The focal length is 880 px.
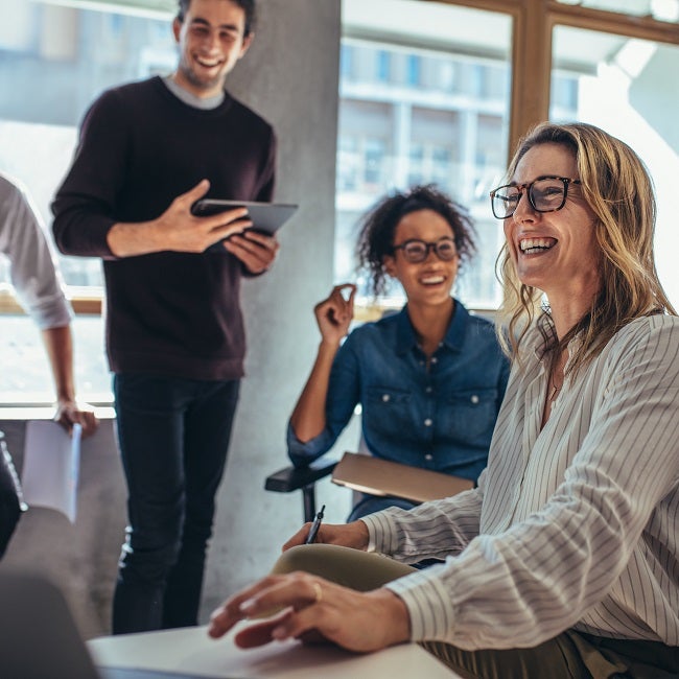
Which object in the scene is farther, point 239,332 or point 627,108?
point 627,108

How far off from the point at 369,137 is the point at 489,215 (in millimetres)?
594

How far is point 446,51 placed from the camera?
11.1 feet

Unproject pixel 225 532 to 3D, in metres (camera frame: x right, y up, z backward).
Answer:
(-0.40, -0.67, -3.06)

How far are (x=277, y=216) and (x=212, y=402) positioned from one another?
55cm

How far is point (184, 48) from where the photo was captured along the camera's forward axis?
2.45m

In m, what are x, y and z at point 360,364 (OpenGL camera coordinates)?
(0.06, -0.07, -2.42)

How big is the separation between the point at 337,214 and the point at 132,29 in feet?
3.13

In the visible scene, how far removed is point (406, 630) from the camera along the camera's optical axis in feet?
2.73

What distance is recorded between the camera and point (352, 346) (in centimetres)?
245

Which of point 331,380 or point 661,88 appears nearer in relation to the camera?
point 331,380

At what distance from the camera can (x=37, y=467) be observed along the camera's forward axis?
267 cm

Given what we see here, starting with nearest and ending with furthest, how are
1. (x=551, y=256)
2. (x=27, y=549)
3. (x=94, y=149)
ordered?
1. (x=551, y=256)
2. (x=94, y=149)
3. (x=27, y=549)

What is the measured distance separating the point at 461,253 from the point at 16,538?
5.46 feet

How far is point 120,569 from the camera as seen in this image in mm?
2400

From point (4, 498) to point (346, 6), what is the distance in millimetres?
2088

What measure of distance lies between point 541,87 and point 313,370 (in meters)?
1.71

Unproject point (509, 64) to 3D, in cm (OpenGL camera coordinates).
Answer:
(66, 108, -343)

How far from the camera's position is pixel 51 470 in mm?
2674

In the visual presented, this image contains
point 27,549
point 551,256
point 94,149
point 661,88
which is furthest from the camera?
point 661,88

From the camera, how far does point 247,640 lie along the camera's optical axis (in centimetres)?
76

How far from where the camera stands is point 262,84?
2982 millimetres

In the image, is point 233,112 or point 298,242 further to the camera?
point 298,242
